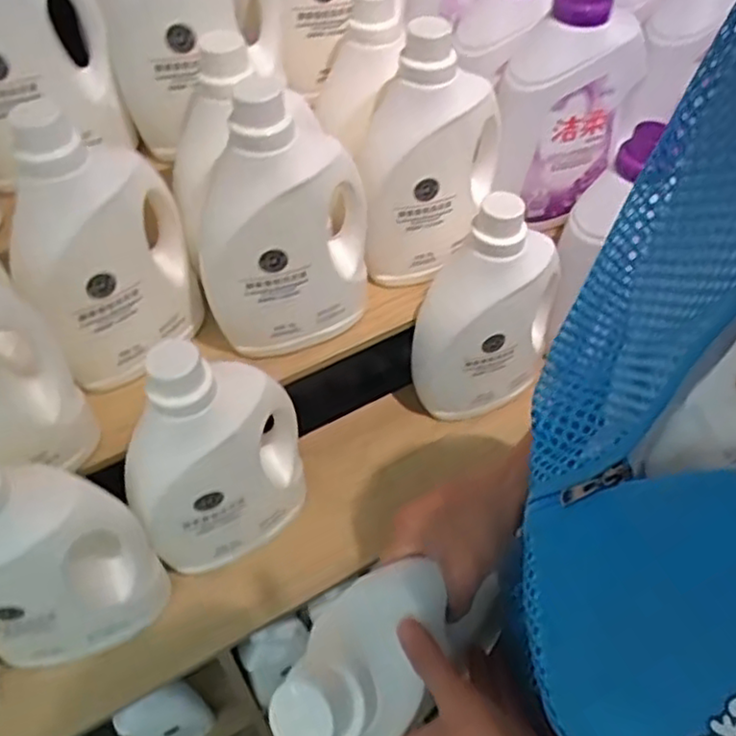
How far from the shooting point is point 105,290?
716mm

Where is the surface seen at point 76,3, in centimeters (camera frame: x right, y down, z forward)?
(-32.0, -40.0, 75.7)

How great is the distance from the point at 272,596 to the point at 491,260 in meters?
0.457

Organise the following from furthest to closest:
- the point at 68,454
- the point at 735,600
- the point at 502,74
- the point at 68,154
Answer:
the point at 502,74 → the point at 68,454 → the point at 68,154 → the point at 735,600

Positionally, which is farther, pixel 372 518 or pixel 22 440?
pixel 372 518

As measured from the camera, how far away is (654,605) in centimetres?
29.8

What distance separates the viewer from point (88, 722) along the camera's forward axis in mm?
709

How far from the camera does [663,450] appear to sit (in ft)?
1.028

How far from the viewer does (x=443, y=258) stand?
91.3cm

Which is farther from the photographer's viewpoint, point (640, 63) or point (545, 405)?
point (640, 63)

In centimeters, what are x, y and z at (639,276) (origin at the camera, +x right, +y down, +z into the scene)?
(14.3, -4.8, 36.4)

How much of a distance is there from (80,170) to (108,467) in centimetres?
31.4

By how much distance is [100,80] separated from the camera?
78.5 centimetres

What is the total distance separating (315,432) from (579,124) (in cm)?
52.8

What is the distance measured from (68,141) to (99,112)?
7.01 inches

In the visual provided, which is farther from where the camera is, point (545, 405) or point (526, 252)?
point (526, 252)

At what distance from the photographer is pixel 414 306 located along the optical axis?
2.978ft

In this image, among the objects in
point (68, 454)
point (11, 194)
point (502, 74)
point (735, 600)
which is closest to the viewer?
point (735, 600)

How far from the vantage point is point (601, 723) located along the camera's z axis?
0.300 m

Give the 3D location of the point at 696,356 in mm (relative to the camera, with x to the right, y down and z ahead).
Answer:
(135, -5, 285)

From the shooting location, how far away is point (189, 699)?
893 millimetres

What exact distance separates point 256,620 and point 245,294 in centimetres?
36.6

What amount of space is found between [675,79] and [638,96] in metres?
0.060
